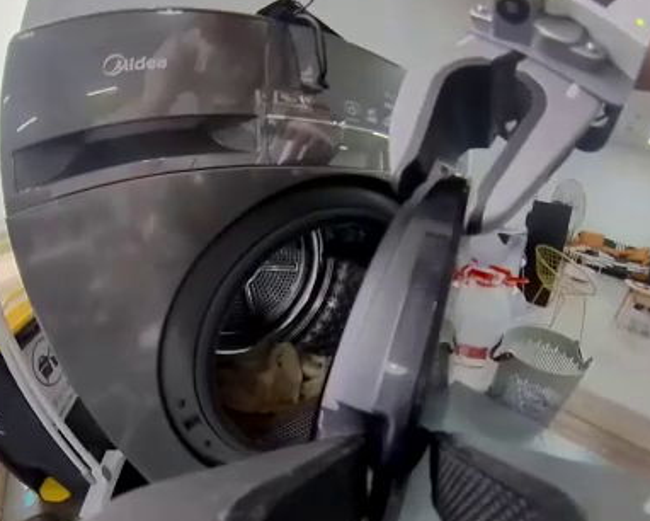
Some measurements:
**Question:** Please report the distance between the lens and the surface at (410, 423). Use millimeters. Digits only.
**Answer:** 81

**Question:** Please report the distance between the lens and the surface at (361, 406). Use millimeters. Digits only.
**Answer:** 90

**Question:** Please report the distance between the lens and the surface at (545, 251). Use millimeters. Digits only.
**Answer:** 1766

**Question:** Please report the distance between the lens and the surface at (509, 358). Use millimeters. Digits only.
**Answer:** 683

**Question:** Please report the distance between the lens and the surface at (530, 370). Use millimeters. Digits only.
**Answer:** 614

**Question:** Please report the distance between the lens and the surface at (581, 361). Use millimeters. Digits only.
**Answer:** 587

